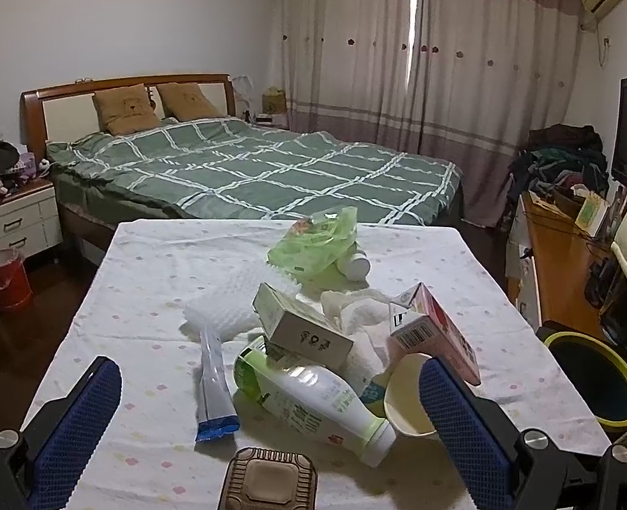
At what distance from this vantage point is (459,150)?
2.923 meters

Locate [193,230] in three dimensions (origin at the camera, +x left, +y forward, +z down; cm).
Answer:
(20.1, 59.4, -4.2)

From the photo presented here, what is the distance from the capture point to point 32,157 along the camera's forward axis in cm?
159.1

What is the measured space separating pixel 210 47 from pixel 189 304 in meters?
3.107

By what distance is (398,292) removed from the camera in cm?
52.2

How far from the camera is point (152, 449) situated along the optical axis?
251 mm

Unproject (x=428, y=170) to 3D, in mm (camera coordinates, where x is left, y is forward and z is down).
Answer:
(-685, 2046, -490)

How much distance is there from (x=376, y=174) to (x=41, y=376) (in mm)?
1815

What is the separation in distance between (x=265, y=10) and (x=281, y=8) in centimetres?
16.3

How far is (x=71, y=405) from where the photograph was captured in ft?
0.241

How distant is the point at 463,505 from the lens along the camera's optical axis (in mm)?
233

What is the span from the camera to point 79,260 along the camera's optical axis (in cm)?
181.3

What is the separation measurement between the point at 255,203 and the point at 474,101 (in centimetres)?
243.4

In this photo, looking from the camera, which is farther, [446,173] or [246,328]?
[446,173]

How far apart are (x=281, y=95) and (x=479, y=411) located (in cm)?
380.7

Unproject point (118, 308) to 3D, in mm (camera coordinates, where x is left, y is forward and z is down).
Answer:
(243, 408, 68)

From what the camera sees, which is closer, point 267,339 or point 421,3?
point 267,339

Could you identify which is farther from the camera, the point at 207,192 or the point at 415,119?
the point at 415,119

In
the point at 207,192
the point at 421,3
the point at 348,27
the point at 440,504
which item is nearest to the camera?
the point at 440,504

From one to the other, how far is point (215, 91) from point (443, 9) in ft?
7.138

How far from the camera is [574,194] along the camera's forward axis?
172.7cm

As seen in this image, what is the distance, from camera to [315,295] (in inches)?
19.51

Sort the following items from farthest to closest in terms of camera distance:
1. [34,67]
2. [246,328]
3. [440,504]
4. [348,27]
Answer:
[348,27] > [34,67] > [246,328] > [440,504]
